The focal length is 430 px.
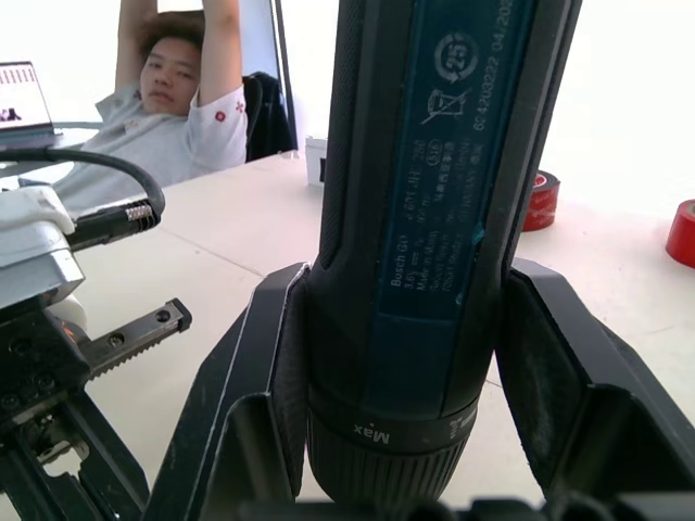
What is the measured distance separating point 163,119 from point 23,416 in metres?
0.908

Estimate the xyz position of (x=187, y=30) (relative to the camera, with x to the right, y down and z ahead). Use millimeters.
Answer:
(-347, -488, 907)

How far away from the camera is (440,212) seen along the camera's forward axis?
65mm

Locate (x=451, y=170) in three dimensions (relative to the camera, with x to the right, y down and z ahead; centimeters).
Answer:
(1.5, -1.3, 6.3)

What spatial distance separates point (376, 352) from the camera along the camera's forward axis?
75mm

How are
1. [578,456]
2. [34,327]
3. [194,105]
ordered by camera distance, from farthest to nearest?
[194,105] > [34,327] > [578,456]

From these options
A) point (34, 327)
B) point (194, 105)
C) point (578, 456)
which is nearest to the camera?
point (578, 456)

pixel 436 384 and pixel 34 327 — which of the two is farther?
pixel 34 327

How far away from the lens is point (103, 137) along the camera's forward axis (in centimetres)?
97.7

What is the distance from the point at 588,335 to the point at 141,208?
0.449 ft

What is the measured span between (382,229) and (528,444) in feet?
0.146

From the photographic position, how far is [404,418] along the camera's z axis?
0.262ft

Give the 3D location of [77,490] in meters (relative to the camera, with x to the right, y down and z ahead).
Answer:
(-0.081, 0.070, 0.125)

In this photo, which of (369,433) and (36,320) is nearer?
(369,433)

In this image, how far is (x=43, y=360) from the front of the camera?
14.1 centimetres

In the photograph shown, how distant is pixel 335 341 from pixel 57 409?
0.127 meters

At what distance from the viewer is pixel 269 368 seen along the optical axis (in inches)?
2.40

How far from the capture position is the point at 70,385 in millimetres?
143

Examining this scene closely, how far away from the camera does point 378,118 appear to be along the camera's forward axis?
62 millimetres

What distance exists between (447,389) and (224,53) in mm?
954

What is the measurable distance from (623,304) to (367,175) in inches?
14.91

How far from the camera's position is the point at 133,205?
0.142 m
